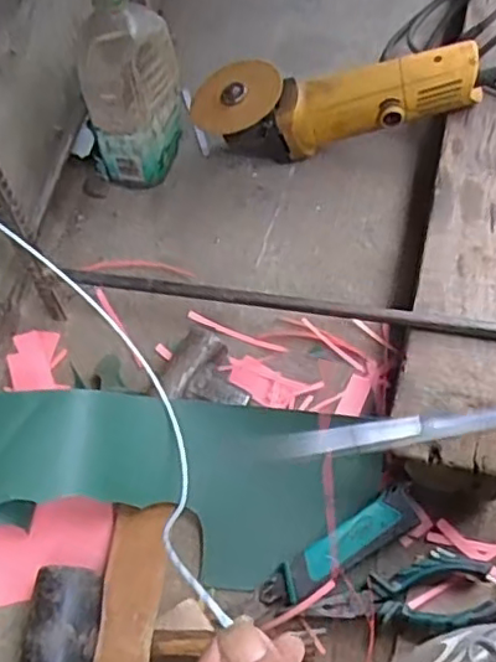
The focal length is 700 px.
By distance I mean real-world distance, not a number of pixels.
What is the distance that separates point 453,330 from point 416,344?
0.033 meters

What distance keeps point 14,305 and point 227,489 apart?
280 millimetres

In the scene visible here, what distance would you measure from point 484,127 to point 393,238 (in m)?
0.140

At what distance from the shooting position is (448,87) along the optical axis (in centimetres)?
68.1

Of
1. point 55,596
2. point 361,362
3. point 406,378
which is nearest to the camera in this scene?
point 55,596

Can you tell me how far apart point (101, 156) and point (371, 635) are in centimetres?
52.8

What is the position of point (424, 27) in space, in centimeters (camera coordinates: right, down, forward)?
(21.1, -36.1, 84.8)

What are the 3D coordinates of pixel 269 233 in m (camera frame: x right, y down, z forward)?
(0.023, -0.101, 0.733)

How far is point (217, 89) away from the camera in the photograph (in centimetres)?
73.9

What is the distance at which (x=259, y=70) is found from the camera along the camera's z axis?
2.431ft

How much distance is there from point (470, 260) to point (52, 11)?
461mm

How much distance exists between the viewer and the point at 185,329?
2.199 feet

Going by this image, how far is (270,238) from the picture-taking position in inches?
28.72

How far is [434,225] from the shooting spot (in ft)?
2.099

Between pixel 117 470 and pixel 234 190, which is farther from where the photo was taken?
pixel 234 190

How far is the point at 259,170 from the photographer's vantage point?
773mm

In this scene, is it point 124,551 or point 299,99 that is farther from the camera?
point 299,99

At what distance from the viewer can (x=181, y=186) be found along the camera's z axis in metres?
0.775

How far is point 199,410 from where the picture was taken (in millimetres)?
565

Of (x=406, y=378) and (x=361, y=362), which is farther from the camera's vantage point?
(x=361, y=362)

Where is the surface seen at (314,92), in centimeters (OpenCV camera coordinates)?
(6.7, -24.1, 71.6)

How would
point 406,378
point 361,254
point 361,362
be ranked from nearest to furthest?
1. point 406,378
2. point 361,362
3. point 361,254

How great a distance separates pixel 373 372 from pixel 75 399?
0.880 ft
